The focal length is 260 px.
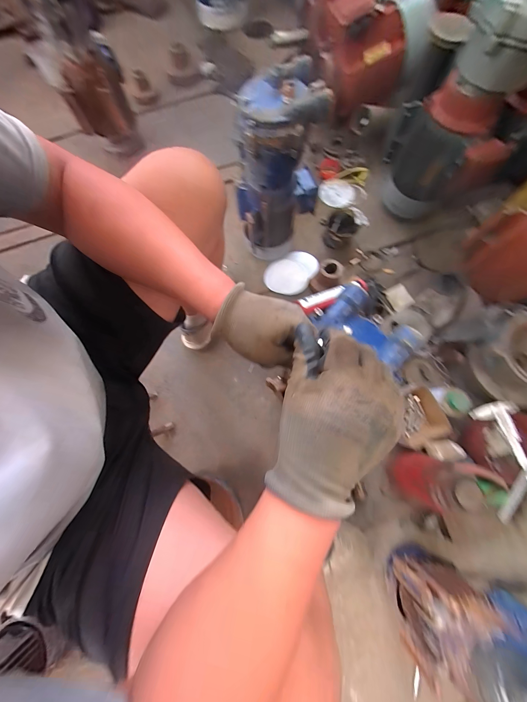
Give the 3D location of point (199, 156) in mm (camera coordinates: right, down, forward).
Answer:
(-93, -284, 382)

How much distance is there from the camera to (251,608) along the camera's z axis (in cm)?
19.1

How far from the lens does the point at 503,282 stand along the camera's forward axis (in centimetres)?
75.4

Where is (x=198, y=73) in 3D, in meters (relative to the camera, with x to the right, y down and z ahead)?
(-0.312, -1.327, 1.256)

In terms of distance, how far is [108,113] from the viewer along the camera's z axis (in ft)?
3.114

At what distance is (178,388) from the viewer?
0.869m

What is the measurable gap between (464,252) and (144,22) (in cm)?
190.9

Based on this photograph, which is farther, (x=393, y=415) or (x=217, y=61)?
(x=217, y=61)

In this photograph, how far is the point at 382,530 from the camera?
845 millimetres

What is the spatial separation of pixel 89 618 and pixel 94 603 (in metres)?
0.011

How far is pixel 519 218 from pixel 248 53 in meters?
1.498

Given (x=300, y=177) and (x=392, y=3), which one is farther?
(x=392, y=3)

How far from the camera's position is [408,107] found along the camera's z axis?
77.4 centimetres

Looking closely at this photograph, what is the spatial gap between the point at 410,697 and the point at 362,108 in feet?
6.047

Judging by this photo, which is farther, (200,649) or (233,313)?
(233,313)

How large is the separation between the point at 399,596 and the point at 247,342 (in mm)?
809

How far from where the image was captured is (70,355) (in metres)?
0.288

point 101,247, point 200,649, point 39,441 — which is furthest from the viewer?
point 101,247

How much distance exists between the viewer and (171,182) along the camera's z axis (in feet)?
1.358

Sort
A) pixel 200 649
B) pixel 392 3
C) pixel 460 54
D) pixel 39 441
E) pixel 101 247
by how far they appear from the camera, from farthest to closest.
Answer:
pixel 392 3 → pixel 460 54 → pixel 101 247 → pixel 39 441 → pixel 200 649

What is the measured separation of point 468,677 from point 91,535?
2.229ft

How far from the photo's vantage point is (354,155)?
102.6 centimetres

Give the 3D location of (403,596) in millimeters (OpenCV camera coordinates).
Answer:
(341, 600, 640)
